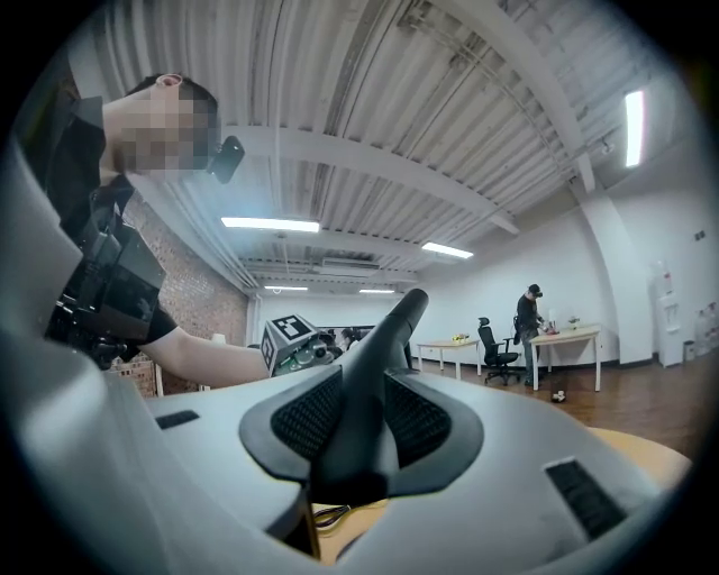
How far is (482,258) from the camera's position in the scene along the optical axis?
3129 mm

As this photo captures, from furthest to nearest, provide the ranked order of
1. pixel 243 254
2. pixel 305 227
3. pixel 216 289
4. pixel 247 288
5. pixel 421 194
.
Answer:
pixel 247 288 → pixel 243 254 → pixel 216 289 → pixel 421 194 → pixel 305 227

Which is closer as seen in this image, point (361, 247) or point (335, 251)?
point (361, 247)

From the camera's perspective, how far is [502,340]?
2.570m

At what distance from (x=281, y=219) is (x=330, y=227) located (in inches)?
47.71

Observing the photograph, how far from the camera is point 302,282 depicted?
4.629 meters

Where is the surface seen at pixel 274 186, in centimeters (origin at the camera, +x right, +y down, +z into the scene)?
(-113.2, -124.3, 191.9)

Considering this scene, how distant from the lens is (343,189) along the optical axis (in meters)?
2.093

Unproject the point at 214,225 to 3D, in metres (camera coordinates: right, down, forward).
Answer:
(-2.111, -0.810, 1.917)

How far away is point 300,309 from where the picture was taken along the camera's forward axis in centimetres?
461.6

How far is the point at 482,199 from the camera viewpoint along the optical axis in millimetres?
2045

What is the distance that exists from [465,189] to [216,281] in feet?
15.561

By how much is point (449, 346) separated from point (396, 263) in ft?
8.156

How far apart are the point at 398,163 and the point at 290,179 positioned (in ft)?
4.318

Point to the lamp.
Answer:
[365, 394]

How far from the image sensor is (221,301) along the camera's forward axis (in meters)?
3.127

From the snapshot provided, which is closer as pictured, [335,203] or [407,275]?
[335,203]

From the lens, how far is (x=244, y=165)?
1.526 m
